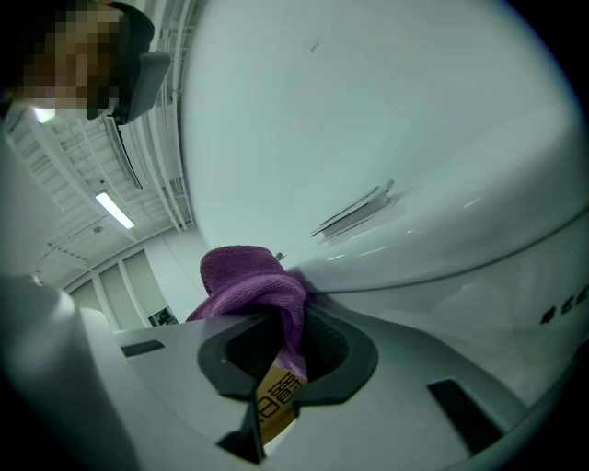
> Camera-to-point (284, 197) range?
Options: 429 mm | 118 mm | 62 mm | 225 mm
429 mm
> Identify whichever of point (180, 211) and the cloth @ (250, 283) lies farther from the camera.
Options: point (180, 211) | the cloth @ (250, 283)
point (180, 211)
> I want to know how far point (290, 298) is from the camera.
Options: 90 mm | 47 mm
90 mm
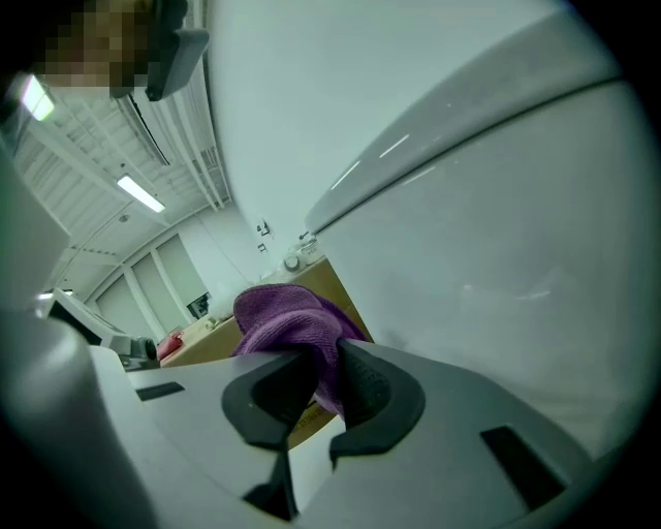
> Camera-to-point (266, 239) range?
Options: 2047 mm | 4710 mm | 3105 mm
2047 mm
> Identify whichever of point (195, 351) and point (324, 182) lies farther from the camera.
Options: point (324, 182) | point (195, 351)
point (324, 182)
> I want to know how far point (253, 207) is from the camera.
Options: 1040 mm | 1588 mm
1588 mm
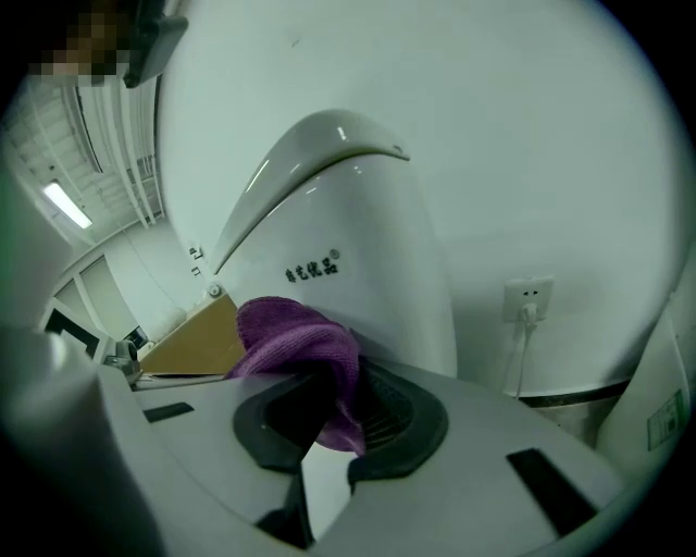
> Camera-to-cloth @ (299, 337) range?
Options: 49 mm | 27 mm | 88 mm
88 mm
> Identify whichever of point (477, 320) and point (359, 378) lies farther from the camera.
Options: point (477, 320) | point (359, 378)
point (477, 320)
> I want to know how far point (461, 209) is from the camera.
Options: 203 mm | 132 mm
203 mm
